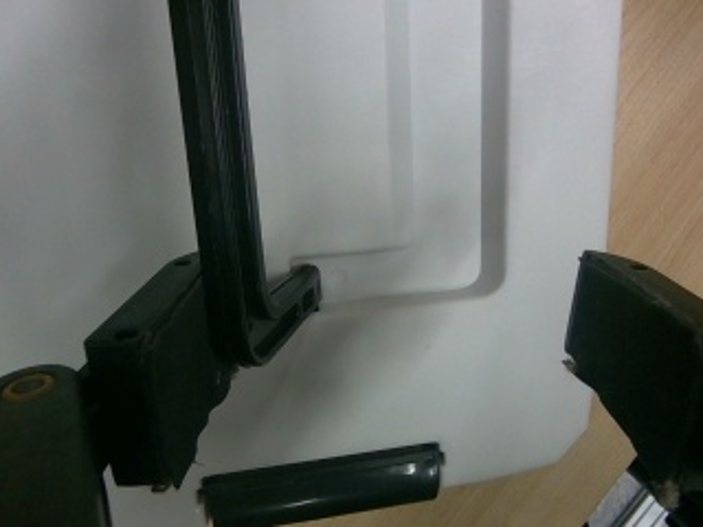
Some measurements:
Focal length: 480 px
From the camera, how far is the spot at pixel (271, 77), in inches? It's roughly 4.8 in from the lens.
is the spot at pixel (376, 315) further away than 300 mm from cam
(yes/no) no
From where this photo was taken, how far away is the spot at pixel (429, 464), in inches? Its depth is about 5.8 in.
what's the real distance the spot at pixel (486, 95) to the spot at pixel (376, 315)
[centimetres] I get 6.9 cm.
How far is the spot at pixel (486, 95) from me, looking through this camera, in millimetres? 130 mm or so.
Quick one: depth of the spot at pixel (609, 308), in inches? Depth: 3.5 in.
